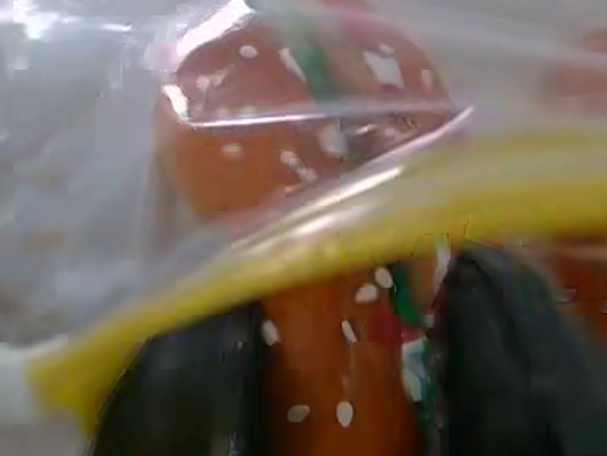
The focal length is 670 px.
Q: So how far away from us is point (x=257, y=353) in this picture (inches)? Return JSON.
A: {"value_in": 2.8}
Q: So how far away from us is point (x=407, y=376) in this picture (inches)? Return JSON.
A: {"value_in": 2.9}
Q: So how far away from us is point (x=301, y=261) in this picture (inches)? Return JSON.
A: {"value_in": 2.9}
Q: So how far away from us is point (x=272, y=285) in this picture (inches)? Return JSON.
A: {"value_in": 2.9}
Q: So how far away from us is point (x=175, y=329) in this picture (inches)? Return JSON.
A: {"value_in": 2.8}
